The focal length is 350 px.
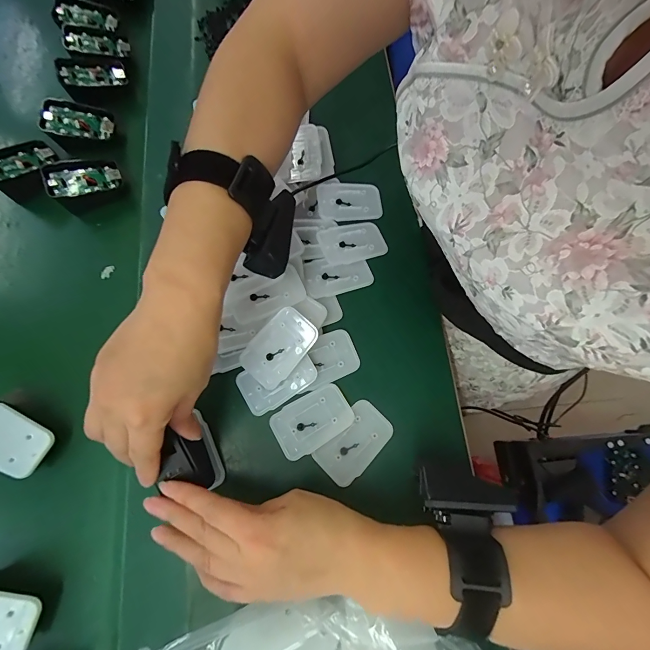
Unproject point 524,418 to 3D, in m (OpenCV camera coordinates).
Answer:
(0.311, 0.146, 0.554)

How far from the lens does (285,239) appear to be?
287 millimetres

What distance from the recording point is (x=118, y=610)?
275mm

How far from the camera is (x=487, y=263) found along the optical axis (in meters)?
0.213

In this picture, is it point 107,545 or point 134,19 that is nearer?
point 107,545

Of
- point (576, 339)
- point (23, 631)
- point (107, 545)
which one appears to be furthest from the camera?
point (107, 545)

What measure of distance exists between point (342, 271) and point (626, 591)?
0.294m

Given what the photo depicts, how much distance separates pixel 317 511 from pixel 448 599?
0.300 feet

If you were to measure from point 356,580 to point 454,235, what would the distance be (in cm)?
23.0

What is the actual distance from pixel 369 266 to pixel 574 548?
0.875 ft

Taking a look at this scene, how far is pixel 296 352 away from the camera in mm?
312

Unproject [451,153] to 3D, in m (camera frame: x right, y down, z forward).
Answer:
(0.081, -0.111, 0.229)

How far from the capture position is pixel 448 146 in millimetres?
229

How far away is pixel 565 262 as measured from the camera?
178 mm

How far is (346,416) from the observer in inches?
12.44

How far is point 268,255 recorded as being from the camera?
26.8 cm

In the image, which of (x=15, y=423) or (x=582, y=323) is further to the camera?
(x=15, y=423)

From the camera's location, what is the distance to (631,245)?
0.163 m

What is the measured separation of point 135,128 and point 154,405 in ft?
1.200

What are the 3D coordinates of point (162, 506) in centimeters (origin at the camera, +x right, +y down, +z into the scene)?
(-11.9, 13.2, 25.3)

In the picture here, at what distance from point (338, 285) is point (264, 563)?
23.2 cm

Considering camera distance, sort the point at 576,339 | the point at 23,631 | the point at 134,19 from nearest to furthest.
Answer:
the point at 576,339 → the point at 23,631 → the point at 134,19

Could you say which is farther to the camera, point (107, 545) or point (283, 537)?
point (107, 545)
